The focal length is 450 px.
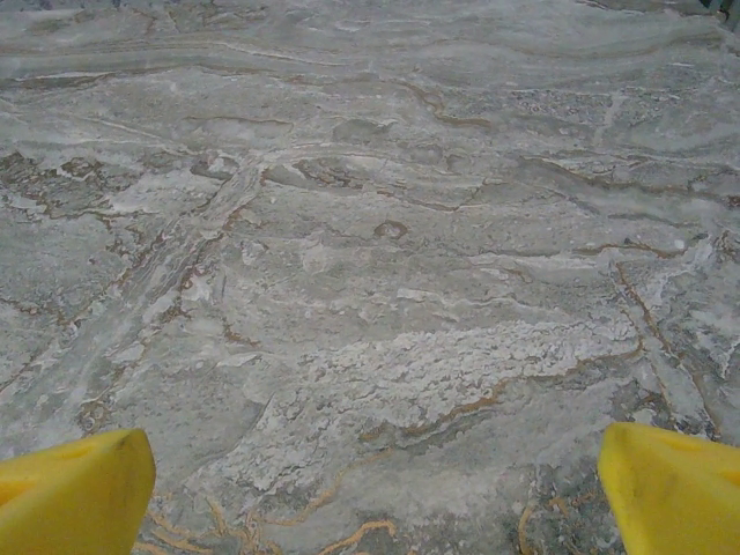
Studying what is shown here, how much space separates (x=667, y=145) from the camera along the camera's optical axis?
23.3 cm

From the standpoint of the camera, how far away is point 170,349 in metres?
0.17

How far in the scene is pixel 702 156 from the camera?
0.23 meters

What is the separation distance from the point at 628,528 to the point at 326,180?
0.612ft

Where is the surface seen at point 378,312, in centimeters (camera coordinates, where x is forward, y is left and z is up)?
(17.9, -0.3, -1.4)

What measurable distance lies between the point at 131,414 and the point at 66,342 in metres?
0.05

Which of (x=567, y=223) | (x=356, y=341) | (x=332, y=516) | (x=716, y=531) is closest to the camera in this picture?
(x=716, y=531)

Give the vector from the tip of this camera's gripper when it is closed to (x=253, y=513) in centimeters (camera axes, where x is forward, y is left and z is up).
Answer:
(4.4, 3.7, -3.7)

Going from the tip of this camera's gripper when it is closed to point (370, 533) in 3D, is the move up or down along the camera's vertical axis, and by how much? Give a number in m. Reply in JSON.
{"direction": "down", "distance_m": 0.040}

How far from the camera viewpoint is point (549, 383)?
15.8cm

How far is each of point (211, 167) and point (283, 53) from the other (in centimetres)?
12.2

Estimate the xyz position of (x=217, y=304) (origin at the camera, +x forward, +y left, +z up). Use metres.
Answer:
(0.185, 0.063, -0.011)

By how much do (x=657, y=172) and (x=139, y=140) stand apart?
27.8 centimetres

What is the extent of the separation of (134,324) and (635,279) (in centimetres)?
20.4

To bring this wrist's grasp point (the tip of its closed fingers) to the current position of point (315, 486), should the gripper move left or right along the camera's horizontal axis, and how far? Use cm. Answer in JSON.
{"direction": "left", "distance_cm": 1.9}

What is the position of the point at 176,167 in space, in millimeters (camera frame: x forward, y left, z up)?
(241, 105, 59)

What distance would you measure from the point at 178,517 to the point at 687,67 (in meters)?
0.35

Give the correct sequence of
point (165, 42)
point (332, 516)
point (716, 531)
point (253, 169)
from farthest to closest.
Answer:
point (165, 42) → point (253, 169) → point (332, 516) → point (716, 531)

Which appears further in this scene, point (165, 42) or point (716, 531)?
point (165, 42)

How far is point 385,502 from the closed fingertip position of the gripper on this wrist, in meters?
0.06

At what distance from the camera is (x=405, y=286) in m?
0.19

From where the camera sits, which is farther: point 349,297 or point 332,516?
point 349,297

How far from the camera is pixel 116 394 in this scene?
16.3 centimetres

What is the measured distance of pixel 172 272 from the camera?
0.646ft

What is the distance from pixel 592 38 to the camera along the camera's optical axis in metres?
0.30

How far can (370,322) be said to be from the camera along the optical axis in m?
0.18

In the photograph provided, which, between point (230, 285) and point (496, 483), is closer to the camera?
point (496, 483)
